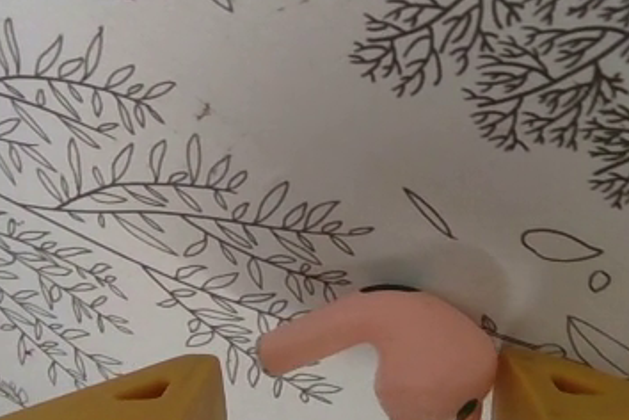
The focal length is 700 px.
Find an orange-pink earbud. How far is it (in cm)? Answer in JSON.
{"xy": [434, 378], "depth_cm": 8.1}
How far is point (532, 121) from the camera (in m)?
0.073
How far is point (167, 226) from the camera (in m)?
0.101
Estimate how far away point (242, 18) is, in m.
0.078
